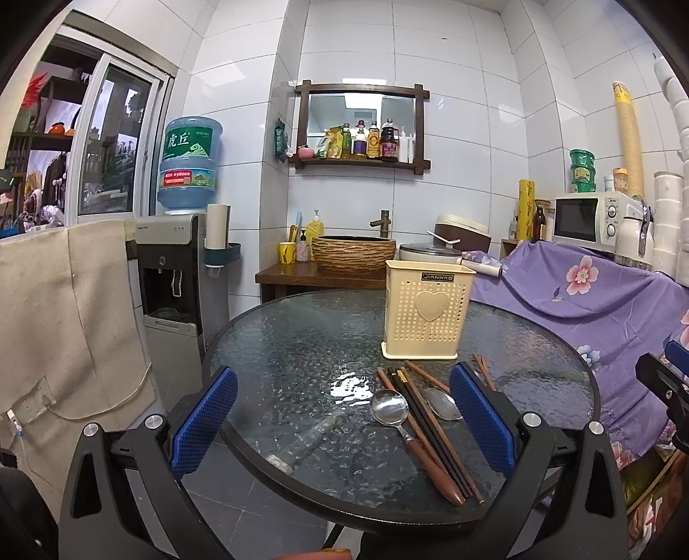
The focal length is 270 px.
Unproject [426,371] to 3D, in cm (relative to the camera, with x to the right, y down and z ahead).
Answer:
(12.9, 12.8, 38.5)

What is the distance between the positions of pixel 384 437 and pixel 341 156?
4.381ft

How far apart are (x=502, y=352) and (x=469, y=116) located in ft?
4.826

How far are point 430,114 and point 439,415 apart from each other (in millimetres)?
1569

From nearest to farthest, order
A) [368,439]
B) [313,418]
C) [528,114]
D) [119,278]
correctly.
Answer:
[368,439]
[313,418]
[119,278]
[528,114]

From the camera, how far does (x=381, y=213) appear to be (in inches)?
52.49

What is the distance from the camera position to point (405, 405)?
281mm

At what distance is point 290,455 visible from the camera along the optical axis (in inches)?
8.74

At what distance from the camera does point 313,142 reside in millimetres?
1345

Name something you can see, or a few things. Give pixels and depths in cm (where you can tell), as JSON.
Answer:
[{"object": "wooden-handled spoon", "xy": [390, 407], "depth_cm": 27.7}, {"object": "wooden counter", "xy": [302, 274], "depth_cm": 109.9}, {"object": "cream perforated utensil holder", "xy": [426, 312], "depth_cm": 40.0}, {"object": "water dispenser", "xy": [177, 275]}, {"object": "round glass table", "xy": [302, 344]}, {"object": "beige cloth", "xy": [64, 327]}]

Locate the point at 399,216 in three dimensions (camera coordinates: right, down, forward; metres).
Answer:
(0.306, -0.410, 1.408)

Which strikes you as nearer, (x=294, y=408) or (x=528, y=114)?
(x=294, y=408)

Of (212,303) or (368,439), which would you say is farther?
(212,303)

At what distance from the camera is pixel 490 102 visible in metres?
1.164

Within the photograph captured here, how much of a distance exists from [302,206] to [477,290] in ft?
3.332

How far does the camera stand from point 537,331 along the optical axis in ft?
1.751

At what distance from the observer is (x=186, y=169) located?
79.9 centimetres

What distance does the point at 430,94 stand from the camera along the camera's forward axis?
1.200 meters
